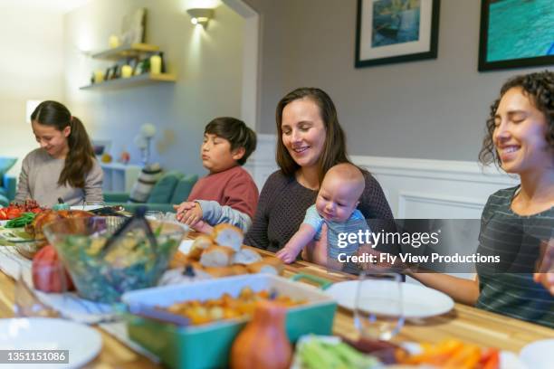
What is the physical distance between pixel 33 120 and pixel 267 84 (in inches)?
62.2

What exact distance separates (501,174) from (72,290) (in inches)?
84.4

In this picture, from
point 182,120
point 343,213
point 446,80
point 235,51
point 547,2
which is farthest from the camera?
point 182,120

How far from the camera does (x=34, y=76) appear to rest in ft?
27.2

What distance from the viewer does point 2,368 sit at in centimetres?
76

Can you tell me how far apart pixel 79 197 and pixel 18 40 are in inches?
247

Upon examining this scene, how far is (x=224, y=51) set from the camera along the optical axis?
15.2 ft

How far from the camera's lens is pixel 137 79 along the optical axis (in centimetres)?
557

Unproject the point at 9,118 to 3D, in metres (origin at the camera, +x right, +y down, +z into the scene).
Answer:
(-4.03, -0.99, 8.08)

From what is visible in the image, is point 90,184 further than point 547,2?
Yes

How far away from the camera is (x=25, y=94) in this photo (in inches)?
324

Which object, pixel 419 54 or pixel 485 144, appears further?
pixel 419 54

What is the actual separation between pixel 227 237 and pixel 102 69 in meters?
6.47

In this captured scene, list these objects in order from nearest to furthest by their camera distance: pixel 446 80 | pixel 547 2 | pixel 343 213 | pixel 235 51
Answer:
pixel 343 213
pixel 547 2
pixel 446 80
pixel 235 51

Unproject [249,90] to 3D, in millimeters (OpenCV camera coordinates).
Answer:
(-195, -663, 3795)

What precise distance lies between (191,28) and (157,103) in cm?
102

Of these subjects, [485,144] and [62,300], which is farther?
[485,144]

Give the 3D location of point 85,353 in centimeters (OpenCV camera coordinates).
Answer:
(-26, 23, 74)

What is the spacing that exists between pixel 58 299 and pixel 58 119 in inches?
81.6

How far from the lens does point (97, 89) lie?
23.7 feet

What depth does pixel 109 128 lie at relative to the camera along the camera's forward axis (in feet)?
23.0

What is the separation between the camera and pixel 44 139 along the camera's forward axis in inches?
112

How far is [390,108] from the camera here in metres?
3.15
